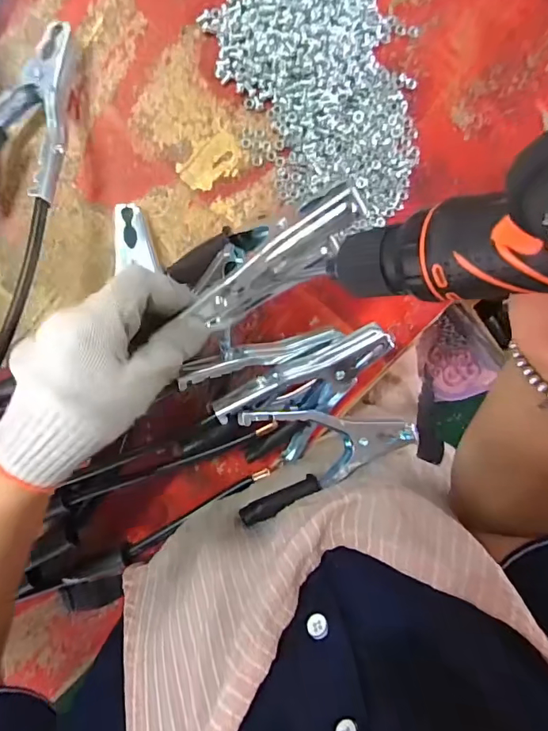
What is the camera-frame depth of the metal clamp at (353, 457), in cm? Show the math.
Opposite edges: (242, 423), (410, 423)
Actual size parallel to the image plane ≈ 12.9 cm
Size in the image = 410 − 242 = 168 px
Focal length ≈ 470 px
Depth = focal length × actual size ÷ size in the image = 470 × 12.9 ÷ 168 = 36.1 cm
